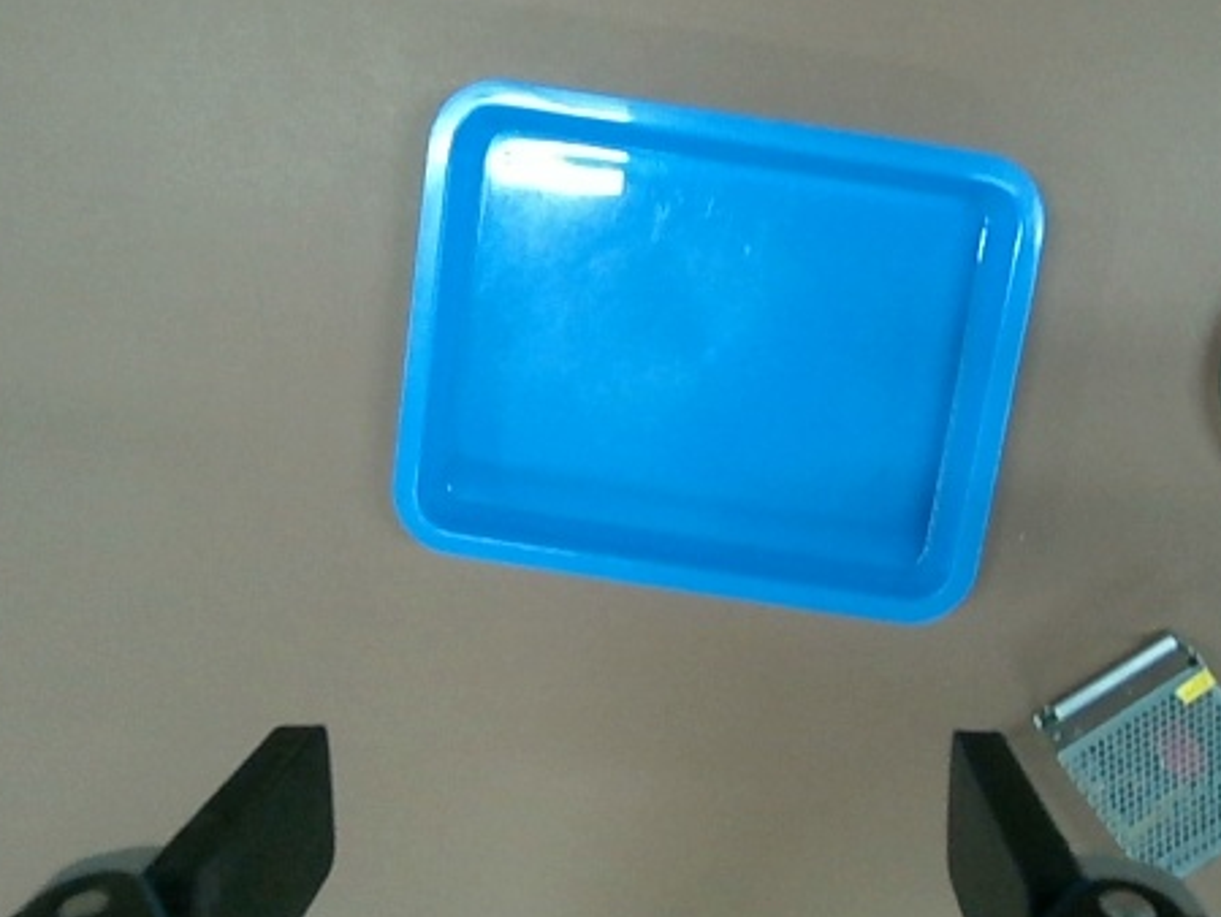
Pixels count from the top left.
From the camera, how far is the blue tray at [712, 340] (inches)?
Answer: 23.8 in
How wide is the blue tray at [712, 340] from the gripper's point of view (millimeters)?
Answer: 332 mm
